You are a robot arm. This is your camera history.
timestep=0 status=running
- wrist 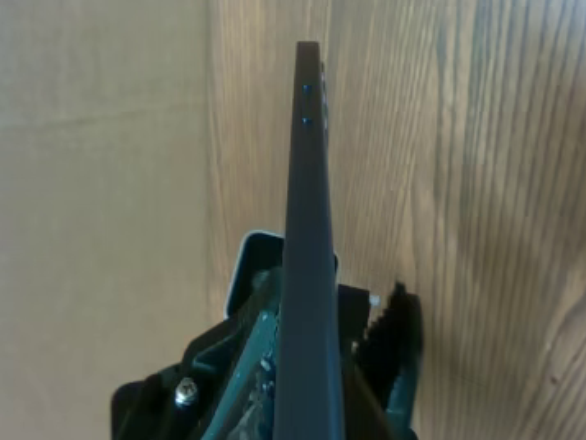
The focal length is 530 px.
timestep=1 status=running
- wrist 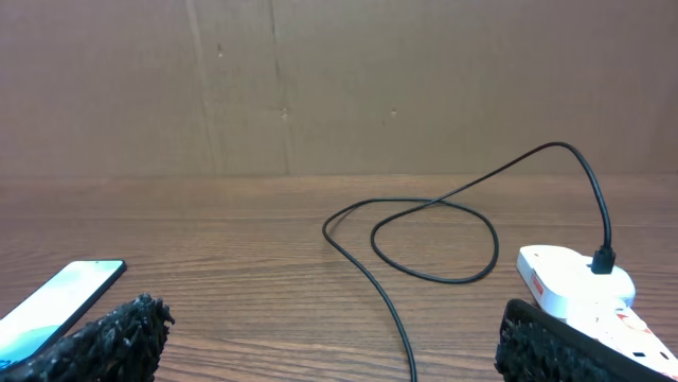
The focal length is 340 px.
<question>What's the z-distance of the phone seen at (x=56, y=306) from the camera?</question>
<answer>35.6 cm</answer>
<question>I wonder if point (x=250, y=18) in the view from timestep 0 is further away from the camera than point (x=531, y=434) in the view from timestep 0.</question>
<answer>yes</answer>
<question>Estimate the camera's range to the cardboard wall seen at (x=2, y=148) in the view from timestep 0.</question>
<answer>42.6 cm</answer>
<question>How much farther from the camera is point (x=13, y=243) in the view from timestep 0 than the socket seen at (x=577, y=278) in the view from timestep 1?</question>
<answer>18.5 cm</answer>
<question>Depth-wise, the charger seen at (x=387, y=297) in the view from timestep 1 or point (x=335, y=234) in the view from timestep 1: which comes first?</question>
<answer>the charger seen at (x=387, y=297) in the view from timestep 1</answer>
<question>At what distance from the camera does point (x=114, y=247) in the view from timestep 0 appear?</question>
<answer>52.9 cm</answer>
